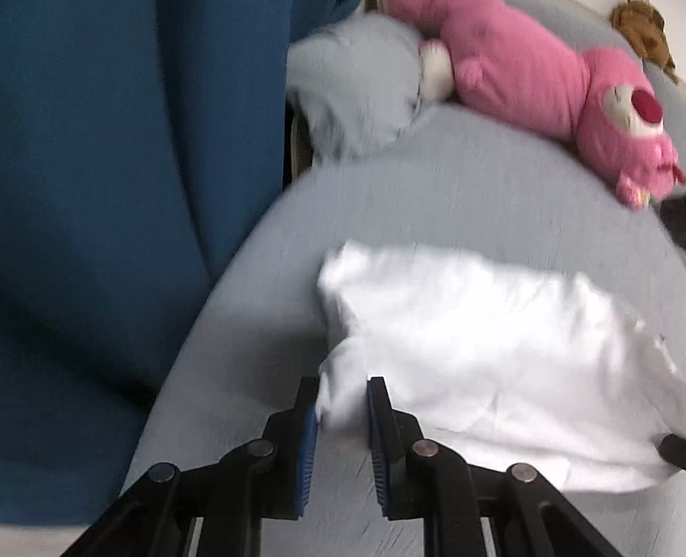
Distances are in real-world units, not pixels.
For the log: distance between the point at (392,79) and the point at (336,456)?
approximately 47.4 centimeters
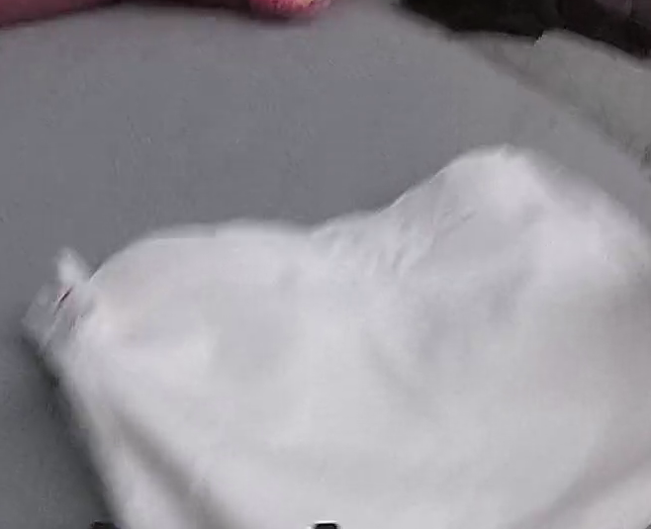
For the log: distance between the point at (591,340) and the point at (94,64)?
approximately 43.7 centimeters
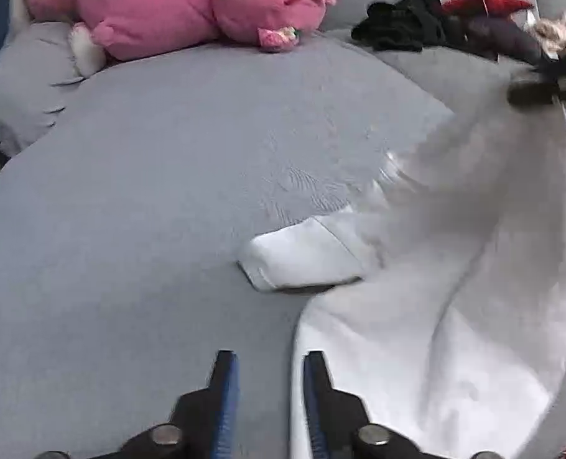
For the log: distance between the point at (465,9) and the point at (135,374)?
approximately 151.2 centimeters
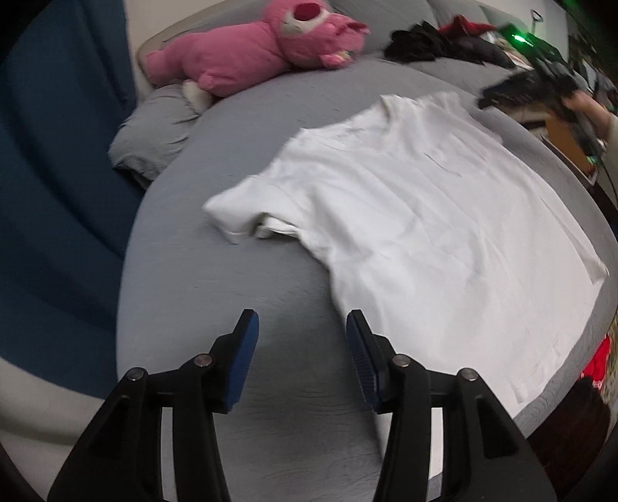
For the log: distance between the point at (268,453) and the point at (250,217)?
approximately 21.6 centimeters
